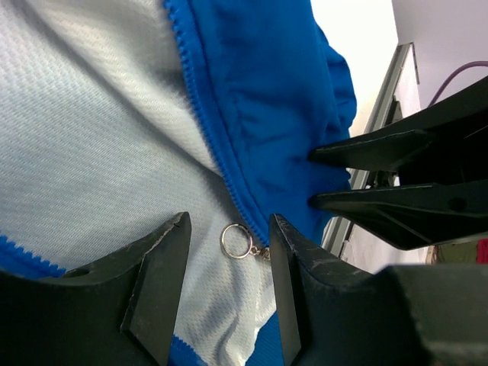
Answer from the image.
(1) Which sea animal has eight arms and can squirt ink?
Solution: An octopus
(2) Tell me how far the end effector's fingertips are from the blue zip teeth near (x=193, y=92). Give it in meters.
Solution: 0.062 metres
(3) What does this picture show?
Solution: A close-up of pale grey fabric with blue edging and a zip, with a small metal ring-shaped zip pull between two dark gripper fingertips and another pair of dark gripper jaws at the right by some blue fabric.
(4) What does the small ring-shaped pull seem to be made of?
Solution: Metal
